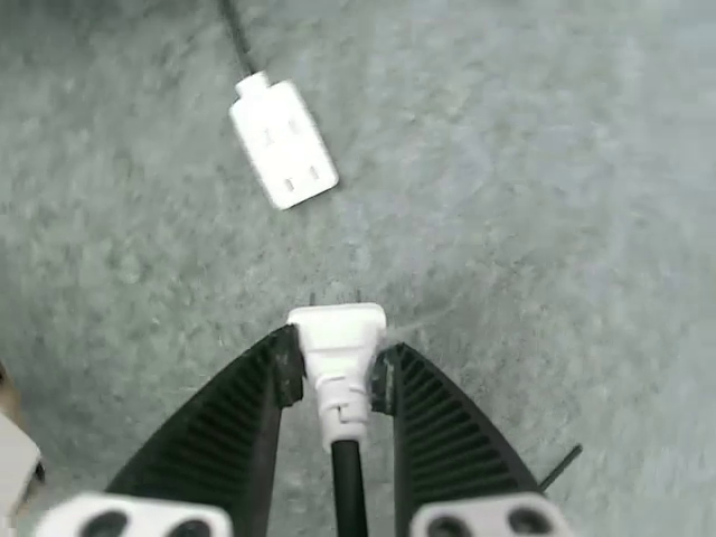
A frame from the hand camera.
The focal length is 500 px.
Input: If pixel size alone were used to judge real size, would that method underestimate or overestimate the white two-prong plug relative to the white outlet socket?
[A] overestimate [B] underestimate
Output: A
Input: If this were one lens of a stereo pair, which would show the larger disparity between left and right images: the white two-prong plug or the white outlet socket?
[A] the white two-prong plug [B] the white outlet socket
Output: A
